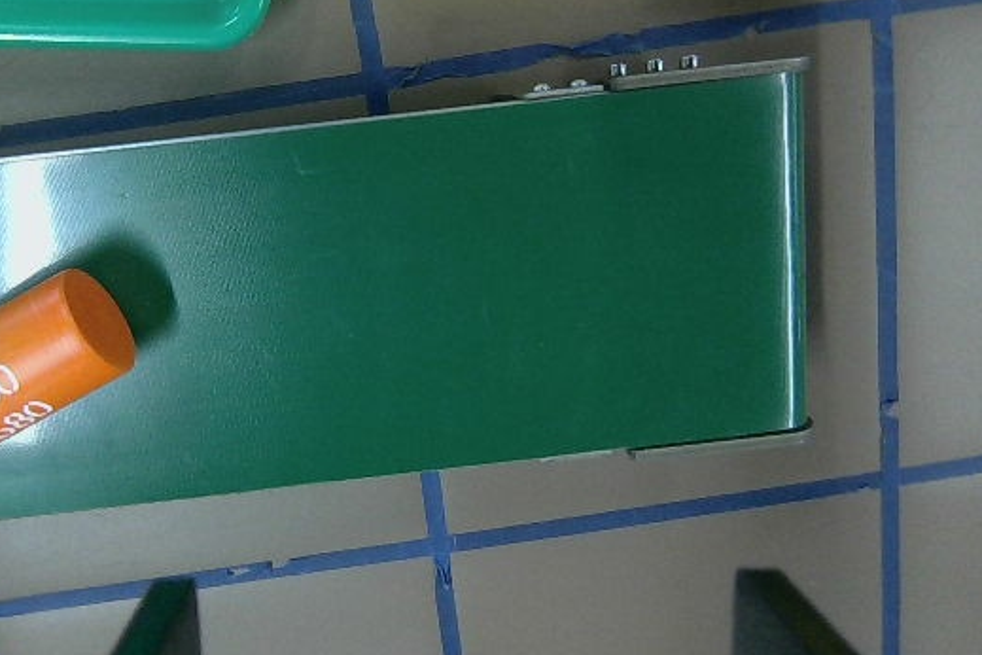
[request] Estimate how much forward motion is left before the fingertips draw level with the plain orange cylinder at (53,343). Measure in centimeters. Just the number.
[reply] 17.5
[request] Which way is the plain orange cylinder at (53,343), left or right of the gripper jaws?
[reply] left
